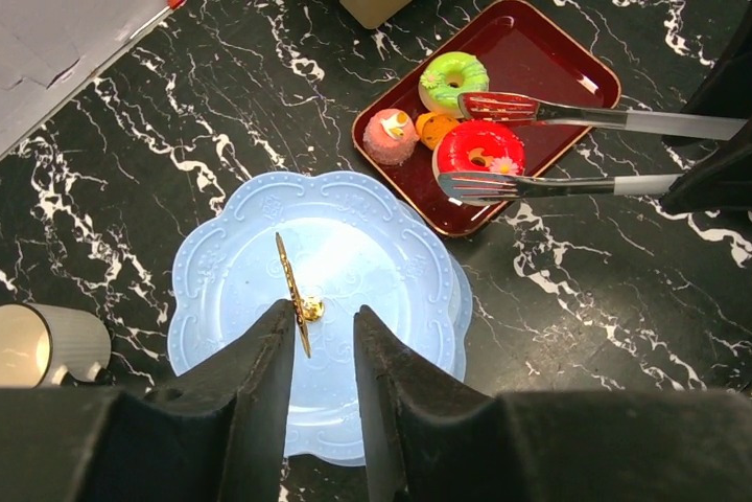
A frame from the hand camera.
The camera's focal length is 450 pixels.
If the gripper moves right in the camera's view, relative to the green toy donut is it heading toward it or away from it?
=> toward it
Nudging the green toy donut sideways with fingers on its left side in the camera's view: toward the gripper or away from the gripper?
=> away from the gripper
